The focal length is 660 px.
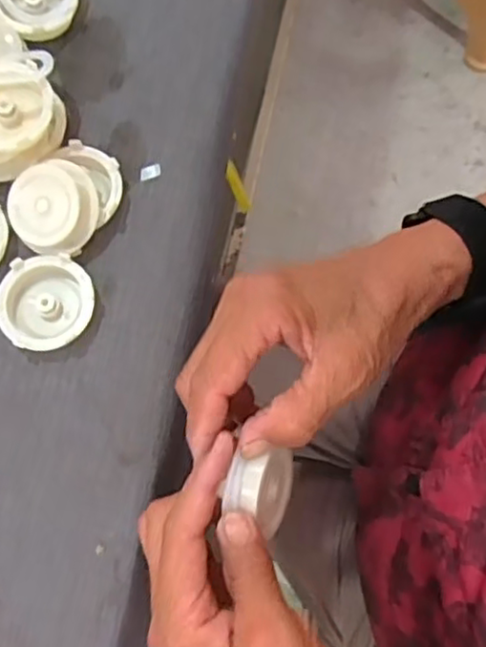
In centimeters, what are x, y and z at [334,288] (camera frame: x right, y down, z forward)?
(4.2, -1.6, 30.7)

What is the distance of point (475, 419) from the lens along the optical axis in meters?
0.296

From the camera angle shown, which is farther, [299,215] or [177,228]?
[299,215]

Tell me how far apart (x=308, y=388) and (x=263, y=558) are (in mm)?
79

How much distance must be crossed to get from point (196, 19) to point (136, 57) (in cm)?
5.0

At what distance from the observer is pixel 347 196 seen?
1223mm

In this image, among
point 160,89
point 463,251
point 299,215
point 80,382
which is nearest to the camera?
point 463,251

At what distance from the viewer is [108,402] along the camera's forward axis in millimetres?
392

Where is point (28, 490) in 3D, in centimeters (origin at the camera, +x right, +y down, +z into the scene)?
(-12.4, 9.6, 37.8)

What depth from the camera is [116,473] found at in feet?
1.246

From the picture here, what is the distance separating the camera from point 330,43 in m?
1.258

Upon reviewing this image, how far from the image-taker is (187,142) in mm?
437

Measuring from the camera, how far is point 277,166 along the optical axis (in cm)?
121.7

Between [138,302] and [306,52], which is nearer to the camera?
[138,302]

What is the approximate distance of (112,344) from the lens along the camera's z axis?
401mm

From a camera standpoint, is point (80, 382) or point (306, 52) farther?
point (306, 52)

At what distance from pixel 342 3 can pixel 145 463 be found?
121.0cm

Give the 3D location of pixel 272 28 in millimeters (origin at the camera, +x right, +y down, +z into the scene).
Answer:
(53, -540, 1221)

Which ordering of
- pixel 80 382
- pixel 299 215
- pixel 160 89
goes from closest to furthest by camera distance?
1. pixel 80 382
2. pixel 160 89
3. pixel 299 215

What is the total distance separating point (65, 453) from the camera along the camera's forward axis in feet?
1.258

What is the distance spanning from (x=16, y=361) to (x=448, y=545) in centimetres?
26.4

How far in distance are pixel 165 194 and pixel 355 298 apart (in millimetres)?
175

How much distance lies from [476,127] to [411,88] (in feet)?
0.468
